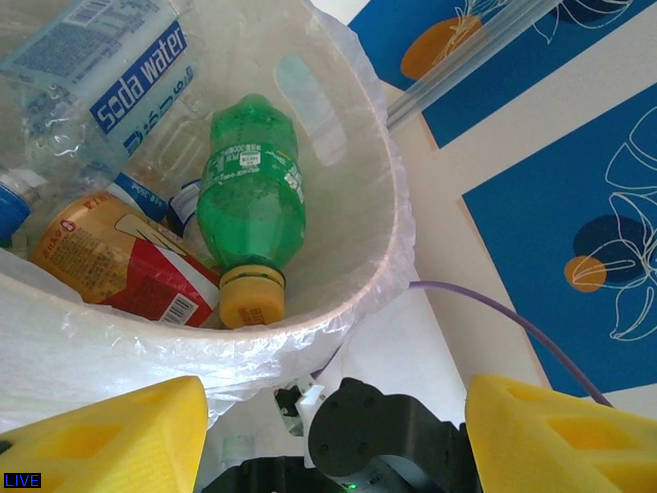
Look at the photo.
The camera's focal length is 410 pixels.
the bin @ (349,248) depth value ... 23.8 cm.
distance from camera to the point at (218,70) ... 30.9 cm.
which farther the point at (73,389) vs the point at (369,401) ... The point at (369,401).
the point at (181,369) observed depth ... 12.6 cm.
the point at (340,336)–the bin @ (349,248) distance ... 7.8 cm.
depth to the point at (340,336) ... 16.9 cm.
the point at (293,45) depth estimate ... 28.4 cm.
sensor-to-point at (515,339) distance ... 74.6 cm.
